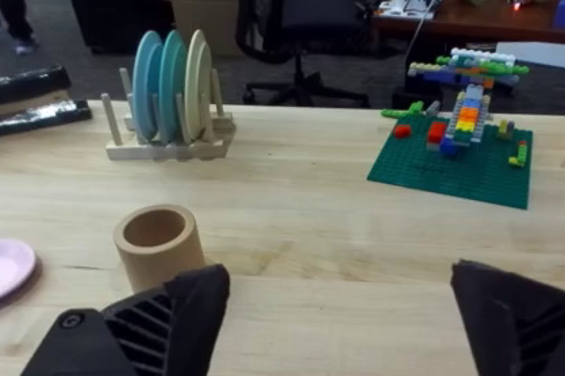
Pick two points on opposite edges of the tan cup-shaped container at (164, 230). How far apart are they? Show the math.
Physical span ≈ 5.4 cm
Opposite edges: (122, 258), (196, 229)
Span in the image = sqrt((196 - 122)^2 + (258 - 229)^2) = 79 px
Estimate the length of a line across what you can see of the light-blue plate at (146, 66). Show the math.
Physical span ≈ 10.4 cm
Opposite edges: (142, 135), (149, 31)
Span in the image = sqrt((149 - 142)^2 + (135 - 31)^2) = 104 px
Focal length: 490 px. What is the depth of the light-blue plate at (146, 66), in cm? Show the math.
Distance from the camera = focal length * physical span / span in the image = 490 * 10.4 / 104 = 49.0 cm
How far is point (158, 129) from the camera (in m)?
0.52
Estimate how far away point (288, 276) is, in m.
0.41
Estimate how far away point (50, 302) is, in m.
0.38
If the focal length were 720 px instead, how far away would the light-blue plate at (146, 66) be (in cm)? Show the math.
Distance from the camera = focal length * physical span / span in the image = 720 * 10.4 / 104 = 72.0 cm
